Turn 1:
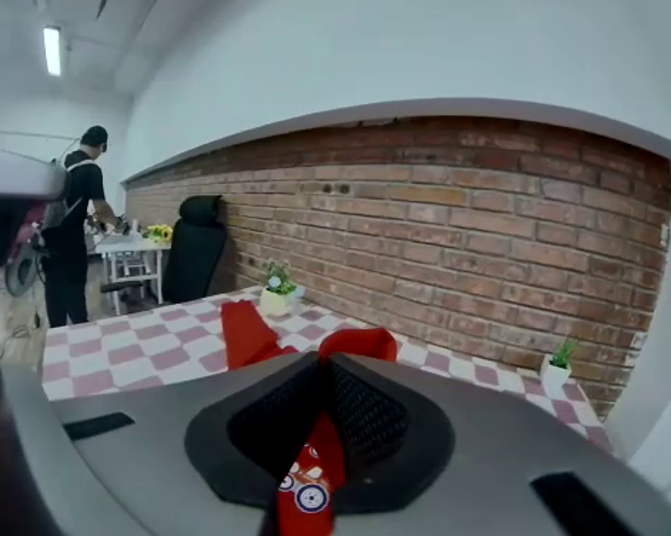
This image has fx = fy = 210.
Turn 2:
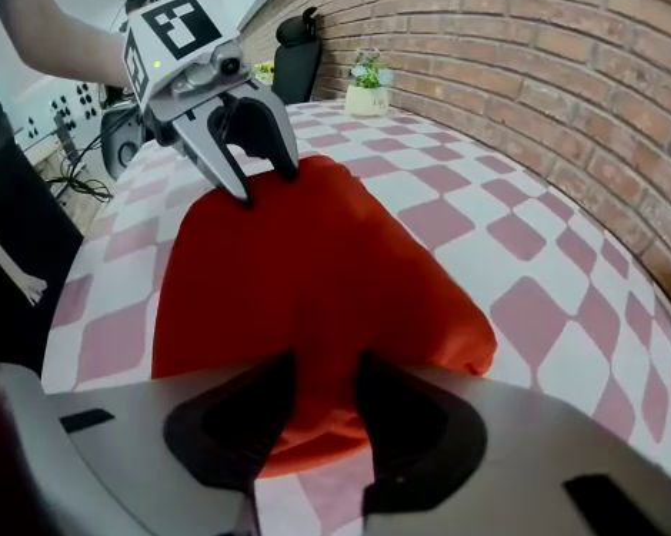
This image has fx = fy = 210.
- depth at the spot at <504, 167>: 0.3 meters
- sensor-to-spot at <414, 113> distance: 0.5 meters
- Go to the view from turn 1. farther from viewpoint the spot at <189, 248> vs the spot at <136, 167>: the spot at <136, 167>
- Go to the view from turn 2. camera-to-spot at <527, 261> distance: 0.2 meters
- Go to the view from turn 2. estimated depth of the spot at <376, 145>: 0.4 meters
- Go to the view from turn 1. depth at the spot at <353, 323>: 0.7 meters
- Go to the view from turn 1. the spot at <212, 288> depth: 1.2 meters
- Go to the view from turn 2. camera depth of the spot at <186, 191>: 0.3 meters
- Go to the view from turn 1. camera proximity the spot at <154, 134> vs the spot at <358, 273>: the spot at <358, 273>
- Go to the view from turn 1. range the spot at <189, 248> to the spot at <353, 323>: 1.0 meters
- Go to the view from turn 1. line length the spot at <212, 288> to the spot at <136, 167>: 2.1 meters
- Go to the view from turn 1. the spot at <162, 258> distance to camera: 1.4 meters
